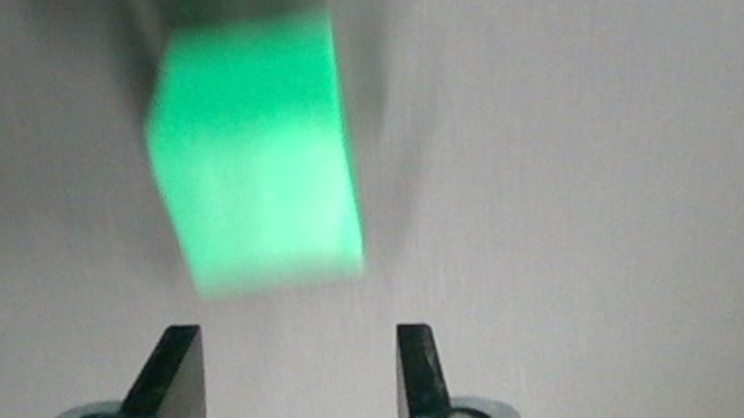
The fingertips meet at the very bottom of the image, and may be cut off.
how far to the green cube located at (x=249, y=150) from the fingertips
Use a full sentence.
The straight-line distance between the gripper tips and the green cube located at (x=249, y=150) is 2.6 in.
